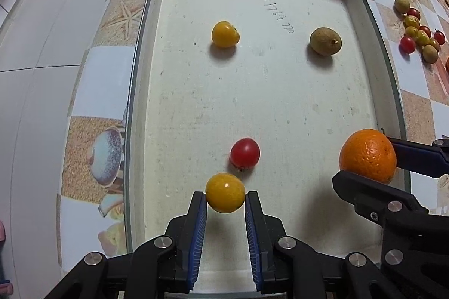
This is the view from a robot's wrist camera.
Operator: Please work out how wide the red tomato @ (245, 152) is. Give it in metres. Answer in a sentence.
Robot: It's about 0.020 meters across.
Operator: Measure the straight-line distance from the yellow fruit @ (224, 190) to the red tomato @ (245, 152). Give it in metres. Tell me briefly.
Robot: Around 0.042 meters, point to point.
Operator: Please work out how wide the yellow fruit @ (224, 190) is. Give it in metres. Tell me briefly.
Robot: The yellow fruit @ (224, 190): about 0.021 meters.
